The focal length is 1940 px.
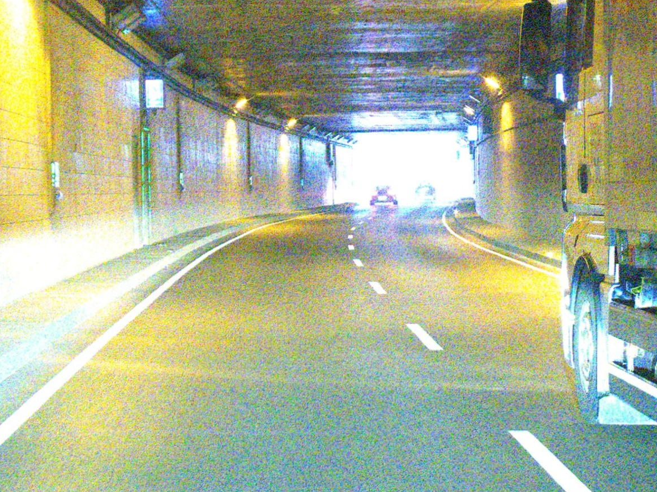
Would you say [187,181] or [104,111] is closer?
[104,111]

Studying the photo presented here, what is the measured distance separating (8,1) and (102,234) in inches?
367

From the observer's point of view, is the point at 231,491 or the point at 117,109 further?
the point at 117,109

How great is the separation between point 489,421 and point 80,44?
49.2 ft

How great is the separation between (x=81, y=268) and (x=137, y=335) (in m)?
7.34

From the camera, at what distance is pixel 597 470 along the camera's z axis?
1043cm

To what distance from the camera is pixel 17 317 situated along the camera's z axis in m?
18.8

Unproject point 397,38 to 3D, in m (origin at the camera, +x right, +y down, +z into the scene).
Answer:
(1.52, -4.52, 42.43)

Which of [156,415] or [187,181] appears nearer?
[156,415]

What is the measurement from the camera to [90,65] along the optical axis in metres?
27.5

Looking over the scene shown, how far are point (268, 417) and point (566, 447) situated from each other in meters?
2.16

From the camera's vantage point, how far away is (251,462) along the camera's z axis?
414 inches

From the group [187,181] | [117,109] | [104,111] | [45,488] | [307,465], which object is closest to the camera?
[45,488]

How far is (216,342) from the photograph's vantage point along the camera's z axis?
17974 millimetres

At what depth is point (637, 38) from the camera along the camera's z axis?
10.7 m

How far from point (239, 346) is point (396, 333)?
247cm

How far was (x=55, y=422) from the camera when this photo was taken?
12162mm

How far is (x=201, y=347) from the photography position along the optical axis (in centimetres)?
1763

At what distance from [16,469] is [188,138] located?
37304mm

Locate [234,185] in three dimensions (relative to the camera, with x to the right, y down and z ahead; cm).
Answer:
(-306, -194, 6319)

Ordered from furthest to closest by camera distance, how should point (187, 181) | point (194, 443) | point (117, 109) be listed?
point (187, 181)
point (117, 109)
point (194, 443)

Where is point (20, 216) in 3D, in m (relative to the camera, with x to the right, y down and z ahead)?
(-3.23, -0.31, 20.26)

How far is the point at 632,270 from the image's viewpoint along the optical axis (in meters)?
11.3
